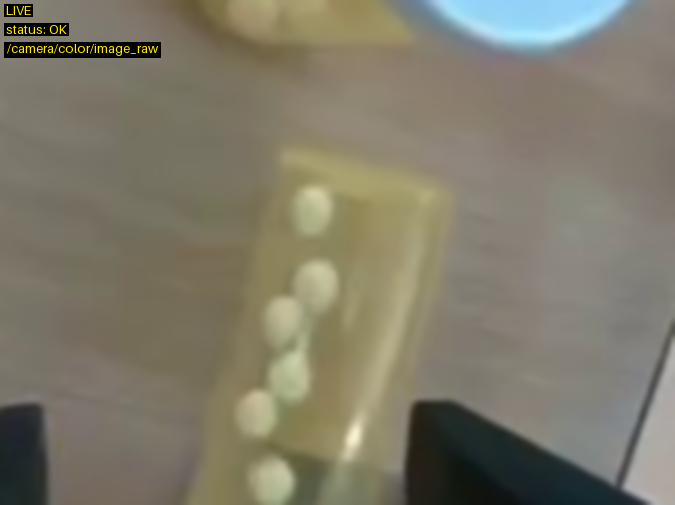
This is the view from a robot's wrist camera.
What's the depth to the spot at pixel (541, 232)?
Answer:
16.8 cm, roughly.
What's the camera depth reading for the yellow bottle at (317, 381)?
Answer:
14.7 cm, roughly.
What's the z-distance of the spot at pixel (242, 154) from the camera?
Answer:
Around 14.8 cm.
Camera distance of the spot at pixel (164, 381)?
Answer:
14.9 cm or so.
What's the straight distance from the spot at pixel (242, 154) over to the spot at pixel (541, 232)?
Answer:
Estimated: 4.8 cm.
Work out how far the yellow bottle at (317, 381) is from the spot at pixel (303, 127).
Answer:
Somewhere around 3.4 cm.
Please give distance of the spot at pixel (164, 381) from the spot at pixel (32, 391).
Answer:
~1.8 cm
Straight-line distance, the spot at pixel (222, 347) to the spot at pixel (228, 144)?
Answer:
Just about 2.8 cm.
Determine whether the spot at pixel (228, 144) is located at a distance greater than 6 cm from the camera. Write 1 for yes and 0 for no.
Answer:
1
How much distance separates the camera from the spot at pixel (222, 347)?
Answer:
Roughly 15.1 cm from the viewpoint.
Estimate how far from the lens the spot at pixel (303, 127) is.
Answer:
I'd estimate 15.0 cm.
